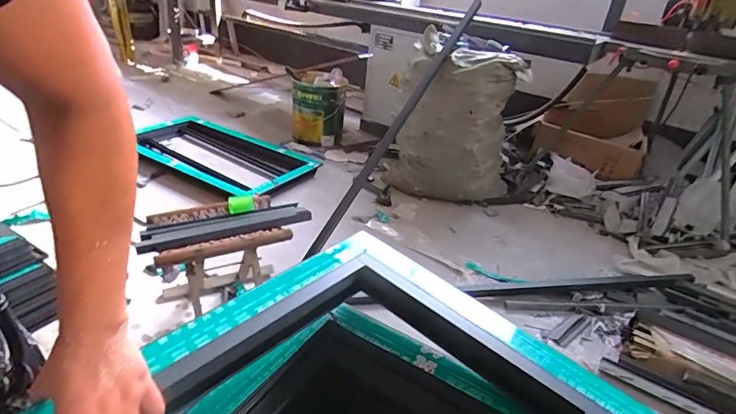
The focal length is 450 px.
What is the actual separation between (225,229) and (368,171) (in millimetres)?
1061

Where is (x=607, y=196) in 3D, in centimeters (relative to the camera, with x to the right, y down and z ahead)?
(108.4, -4.6, 201.6)

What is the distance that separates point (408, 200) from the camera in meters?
1.949

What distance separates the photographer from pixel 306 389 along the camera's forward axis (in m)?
0.791

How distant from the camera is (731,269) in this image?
158.7 centimetres

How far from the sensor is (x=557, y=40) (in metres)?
1.841

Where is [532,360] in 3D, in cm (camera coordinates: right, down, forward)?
(21.2, 19.8, 57.5)

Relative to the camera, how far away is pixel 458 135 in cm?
176.1

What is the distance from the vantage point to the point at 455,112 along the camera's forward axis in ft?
5.631

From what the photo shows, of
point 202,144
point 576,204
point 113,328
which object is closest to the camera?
point 113,328

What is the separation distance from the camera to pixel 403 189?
202.3cm

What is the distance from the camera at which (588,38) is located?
1.924m

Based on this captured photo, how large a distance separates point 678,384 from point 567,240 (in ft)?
2.354

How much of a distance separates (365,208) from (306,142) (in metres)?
0.672

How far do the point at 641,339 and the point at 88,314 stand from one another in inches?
53.04

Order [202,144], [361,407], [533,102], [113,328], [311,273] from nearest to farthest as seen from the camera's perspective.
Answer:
[113,328] → [311,273] → [361,407] → [202,144] → [533,102]

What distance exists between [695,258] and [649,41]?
3.376ft

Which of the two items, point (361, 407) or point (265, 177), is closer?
point (361, 407)

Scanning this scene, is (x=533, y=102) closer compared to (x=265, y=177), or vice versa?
(x=265, y=177)

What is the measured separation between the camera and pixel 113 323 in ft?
1.365

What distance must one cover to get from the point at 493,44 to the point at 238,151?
1.267m

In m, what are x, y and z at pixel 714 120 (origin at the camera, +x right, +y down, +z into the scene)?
(1.817, -0.455, 2.337)

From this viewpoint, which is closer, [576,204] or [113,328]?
[113,328]
